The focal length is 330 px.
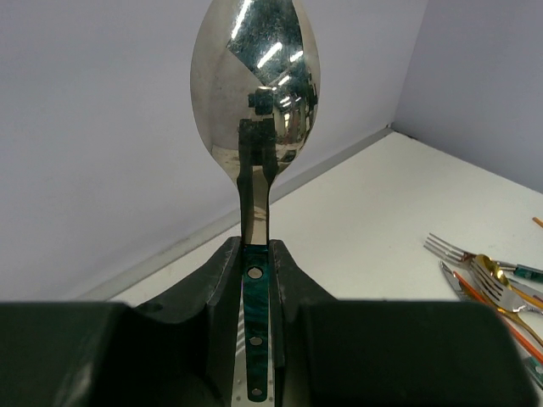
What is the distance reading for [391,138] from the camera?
1.980 ft

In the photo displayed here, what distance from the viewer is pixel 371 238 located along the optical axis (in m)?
0.41

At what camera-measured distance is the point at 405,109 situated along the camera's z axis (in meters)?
0.65

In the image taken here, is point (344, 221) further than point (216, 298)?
Yes

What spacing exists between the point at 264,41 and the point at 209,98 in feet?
0.08

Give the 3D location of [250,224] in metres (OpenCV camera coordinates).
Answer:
(-0.007, 0.006, 0.128)

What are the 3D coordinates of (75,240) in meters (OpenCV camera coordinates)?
(-0.184, 0.030, 0.315)

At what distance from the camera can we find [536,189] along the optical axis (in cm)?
53.6

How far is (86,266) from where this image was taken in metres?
0.34

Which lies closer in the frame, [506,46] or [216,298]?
[216,298]

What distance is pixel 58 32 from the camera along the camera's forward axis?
0.23 m

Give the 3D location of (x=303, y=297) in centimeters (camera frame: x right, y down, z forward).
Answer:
(0.9, 2.2, 8.3)

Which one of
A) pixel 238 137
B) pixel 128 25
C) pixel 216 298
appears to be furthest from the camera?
pixel 128 25

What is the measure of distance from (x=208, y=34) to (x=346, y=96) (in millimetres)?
455

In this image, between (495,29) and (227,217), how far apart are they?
492 millimetres

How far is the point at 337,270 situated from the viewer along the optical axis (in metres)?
0.37

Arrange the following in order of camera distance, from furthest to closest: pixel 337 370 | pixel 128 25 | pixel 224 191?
pixel 224 191 > pixel 128 25 > pixel 337 370

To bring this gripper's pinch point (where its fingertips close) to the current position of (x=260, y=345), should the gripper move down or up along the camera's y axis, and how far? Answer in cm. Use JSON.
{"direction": "down", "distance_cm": 3.7}

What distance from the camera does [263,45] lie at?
0.10 meters

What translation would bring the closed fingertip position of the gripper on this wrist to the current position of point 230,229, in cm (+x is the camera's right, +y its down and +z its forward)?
(-4.1, 0.9, 26.9)

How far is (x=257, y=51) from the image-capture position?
101mm

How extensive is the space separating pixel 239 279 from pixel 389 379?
103 mm

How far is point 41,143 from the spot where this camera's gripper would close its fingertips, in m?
0.21

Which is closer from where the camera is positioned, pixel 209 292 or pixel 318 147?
pixel 209 292

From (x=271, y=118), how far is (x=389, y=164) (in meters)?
0.48

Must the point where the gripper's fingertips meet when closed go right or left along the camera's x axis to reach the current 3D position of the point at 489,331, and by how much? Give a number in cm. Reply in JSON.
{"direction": "right", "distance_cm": 2.7}

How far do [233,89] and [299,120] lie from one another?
2.4 centimetres
